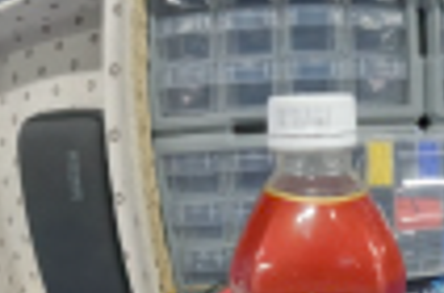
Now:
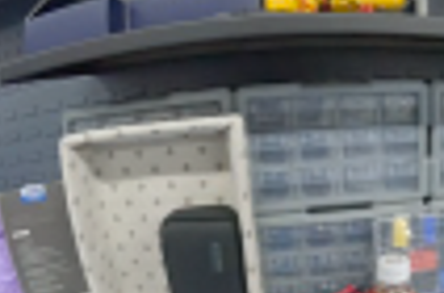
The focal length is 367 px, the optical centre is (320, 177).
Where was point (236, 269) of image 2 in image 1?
[103, 198]
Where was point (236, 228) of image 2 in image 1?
[101, 128]
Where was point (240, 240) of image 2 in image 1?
[105, 147]
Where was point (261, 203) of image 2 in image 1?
[168, 114]
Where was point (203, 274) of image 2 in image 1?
[60, 204]
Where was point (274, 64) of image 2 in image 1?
out of view
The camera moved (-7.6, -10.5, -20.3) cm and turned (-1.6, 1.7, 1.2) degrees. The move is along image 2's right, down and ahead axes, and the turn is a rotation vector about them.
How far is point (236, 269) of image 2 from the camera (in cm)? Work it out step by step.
Match in image 1: (103, 198)
Lens distortion: too large to triangulate
Estimated depth ≈ 45.7 cm
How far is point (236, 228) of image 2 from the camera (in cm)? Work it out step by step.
Match in image 1: (101, 128)
Lens distortion: too large to triangulate
Estimated depth ≈ 45.1 cm
